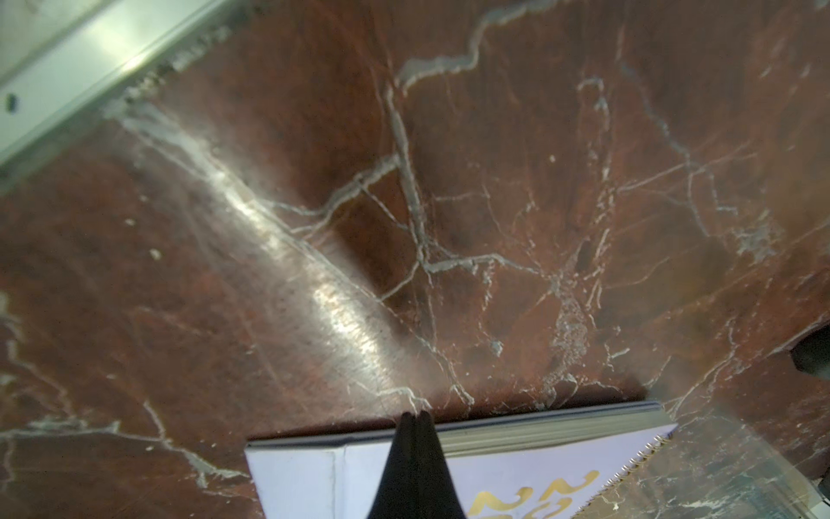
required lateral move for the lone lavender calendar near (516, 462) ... right
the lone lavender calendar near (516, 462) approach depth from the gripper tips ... 2 cm
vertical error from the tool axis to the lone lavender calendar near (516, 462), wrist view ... down: 5 cm
